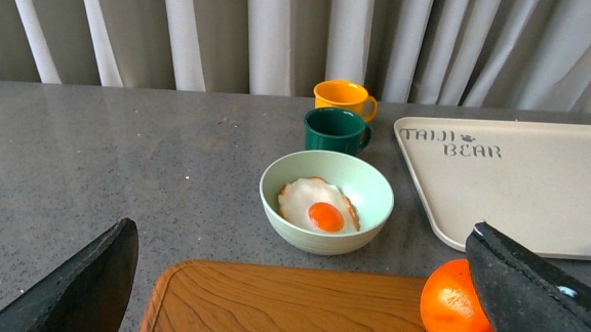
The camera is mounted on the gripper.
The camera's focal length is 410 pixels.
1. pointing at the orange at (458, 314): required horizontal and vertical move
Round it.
That's 13 cm to the right and 17 cm down.
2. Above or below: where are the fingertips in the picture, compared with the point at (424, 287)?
In the picture, the fingertips are above the point at (424, 287).
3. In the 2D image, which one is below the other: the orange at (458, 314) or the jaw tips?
The orange at (458, 314) appears below the jaw tips in the 2D image.
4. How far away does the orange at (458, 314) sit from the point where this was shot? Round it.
Looks like 28 cm.
